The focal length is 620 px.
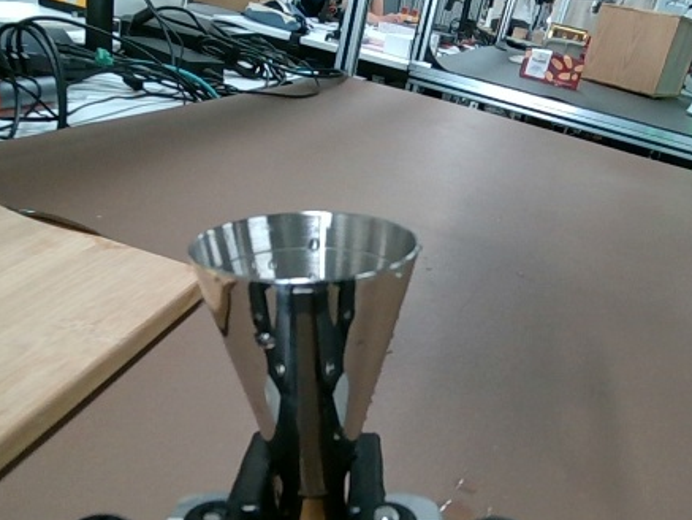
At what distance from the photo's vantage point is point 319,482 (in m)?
0.13

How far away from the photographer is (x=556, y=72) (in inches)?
90.93

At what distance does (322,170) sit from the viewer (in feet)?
2.27

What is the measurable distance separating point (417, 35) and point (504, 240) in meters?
1.50

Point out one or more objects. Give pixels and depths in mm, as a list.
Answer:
- jigger [304,300]: 105 mm

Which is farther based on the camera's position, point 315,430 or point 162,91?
point 162,91

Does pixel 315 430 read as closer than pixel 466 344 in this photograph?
Yes

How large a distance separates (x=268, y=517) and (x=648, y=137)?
6.278 ft

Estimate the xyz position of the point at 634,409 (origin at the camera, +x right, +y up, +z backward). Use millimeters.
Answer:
(179, -93, -379)

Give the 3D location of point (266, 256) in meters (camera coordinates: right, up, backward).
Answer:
(-0.018, 0.001, -0.138)

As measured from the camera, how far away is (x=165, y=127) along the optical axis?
2.361ft

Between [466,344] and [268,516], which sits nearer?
[268,516]

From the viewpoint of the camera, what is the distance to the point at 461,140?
1.00 metres

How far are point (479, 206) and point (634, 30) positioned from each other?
2493 millimetres

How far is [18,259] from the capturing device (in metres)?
0.36

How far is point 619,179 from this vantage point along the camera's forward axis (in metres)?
0.97

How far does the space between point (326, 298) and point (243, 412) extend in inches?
8.50

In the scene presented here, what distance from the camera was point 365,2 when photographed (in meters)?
1.27
